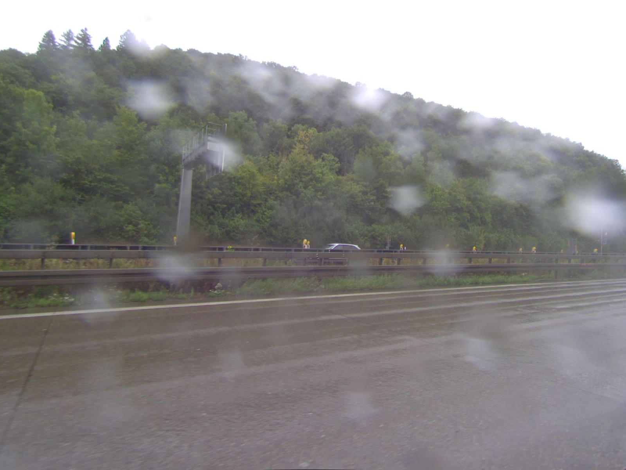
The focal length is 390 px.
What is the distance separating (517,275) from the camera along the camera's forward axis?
17.1 m

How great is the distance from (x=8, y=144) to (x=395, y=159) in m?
39.0

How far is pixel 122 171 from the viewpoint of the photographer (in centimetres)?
3382

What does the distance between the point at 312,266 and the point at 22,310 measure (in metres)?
8.83

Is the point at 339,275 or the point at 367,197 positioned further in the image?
the point at 367,197

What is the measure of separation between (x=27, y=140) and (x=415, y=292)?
3224cm

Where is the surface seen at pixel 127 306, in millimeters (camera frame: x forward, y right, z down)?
(8784, -4229, 1563)

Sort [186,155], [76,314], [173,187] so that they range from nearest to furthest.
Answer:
[76,314], [186,155], [173,187]

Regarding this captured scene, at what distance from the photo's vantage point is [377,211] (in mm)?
49821

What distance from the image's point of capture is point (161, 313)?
9273 millimetres

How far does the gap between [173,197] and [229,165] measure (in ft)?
22.5

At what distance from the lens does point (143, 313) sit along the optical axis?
8.82 meters

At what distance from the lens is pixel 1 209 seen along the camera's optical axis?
2721 cm

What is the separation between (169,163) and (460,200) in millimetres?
38725

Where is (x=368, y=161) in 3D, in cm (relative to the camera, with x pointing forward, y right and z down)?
(4954, 716, -905)

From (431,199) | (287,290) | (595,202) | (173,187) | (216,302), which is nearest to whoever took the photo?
(216,302)

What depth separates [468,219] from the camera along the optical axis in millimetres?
56885

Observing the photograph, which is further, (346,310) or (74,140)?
(74,140)

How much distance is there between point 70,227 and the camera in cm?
2996

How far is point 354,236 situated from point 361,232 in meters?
1.61

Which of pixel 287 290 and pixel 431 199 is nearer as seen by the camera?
pixel 287 290

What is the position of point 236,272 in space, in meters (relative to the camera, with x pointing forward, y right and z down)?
(10.46, -2.07, 0.98)

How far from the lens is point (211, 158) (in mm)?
27630
